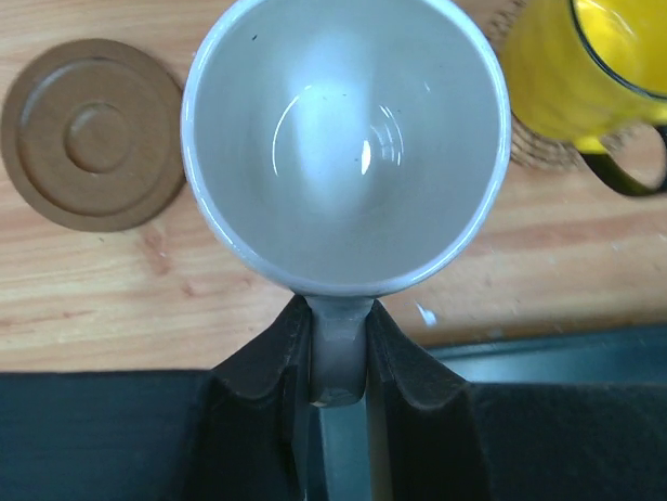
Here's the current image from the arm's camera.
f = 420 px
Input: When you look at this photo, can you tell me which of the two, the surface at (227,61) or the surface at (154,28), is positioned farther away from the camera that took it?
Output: The surface at (154,28).
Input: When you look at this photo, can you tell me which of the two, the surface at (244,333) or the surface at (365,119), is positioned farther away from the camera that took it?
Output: The surface at (244,333).
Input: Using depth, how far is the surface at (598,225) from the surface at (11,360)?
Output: Approximately 36 cm.
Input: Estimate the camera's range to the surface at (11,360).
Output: Approximately 26 cm.
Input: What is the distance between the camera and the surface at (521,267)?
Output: Approximately 25 cm.
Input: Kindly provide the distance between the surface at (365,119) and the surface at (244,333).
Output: Approximately 16 cm.
